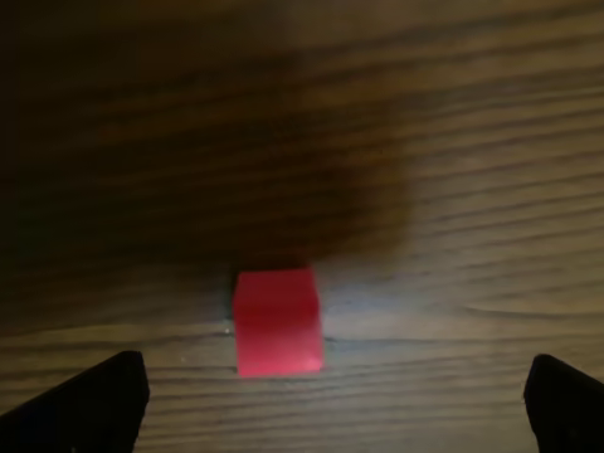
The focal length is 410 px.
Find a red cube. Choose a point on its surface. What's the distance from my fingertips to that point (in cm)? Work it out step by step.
Where the fingertips would meet: at (331, 378), depth ≈ 9.6 cm
Red cube: at (278, 322), depth ≈ 12.1 cm
Ahead = object depth - fingertip depth = 12.1 - 9.6 = 2.5 cm
Right of the fingertips ≈ -1.6 cm
Down from the fingertips ≈ -0.8 cm
Distance = sqrt(ahead^2 + right^2 + down^2) = sqrt(2.5^2 + (-1.6)^2 + (-0.8)^2) = 3.1 cm
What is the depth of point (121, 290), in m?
0.140
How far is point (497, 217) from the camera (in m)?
0.154
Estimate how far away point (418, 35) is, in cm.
13.8
